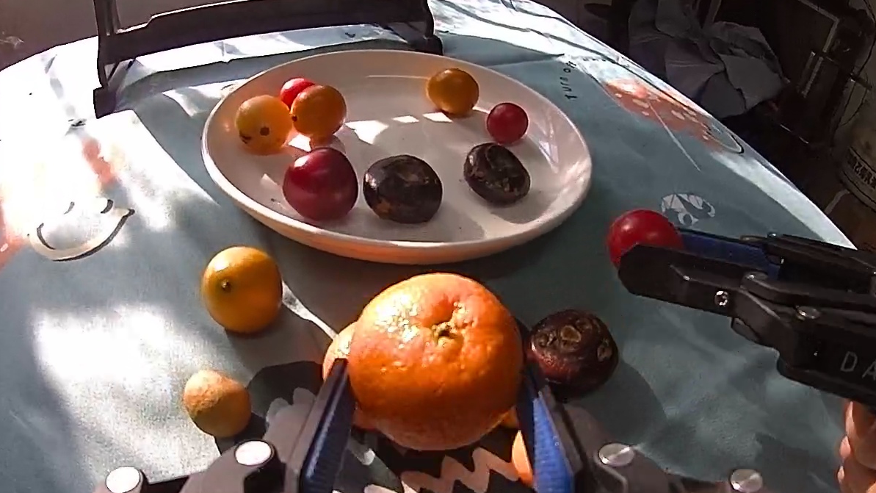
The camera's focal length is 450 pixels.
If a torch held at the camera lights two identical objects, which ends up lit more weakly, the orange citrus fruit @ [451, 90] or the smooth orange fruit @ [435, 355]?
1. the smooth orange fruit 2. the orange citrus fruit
2. the orange citrus fruit

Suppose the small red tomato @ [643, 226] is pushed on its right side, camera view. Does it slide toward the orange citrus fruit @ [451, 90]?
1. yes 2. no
1. yes

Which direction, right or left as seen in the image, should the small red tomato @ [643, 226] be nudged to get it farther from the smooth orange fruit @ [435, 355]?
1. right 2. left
1. right

